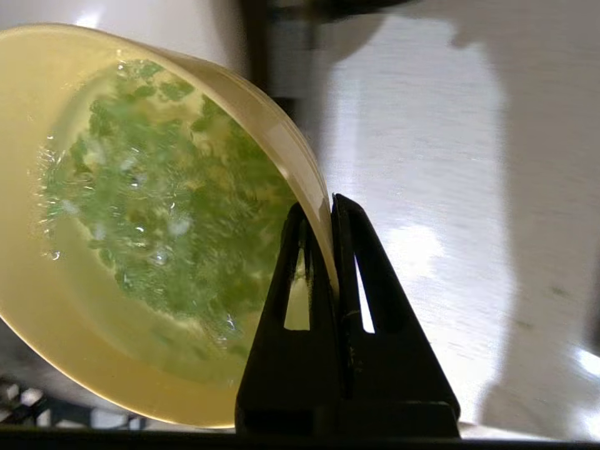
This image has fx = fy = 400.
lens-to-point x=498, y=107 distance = 30.7 cm
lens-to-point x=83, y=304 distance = 18.4 cm
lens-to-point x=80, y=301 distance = 18.3 cm
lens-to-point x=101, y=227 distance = 18.0 cm
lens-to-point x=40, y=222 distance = 17.7 cm
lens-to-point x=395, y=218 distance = 35.4 cm
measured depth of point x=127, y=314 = 18.5 cm
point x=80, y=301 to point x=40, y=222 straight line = 4.0 cm
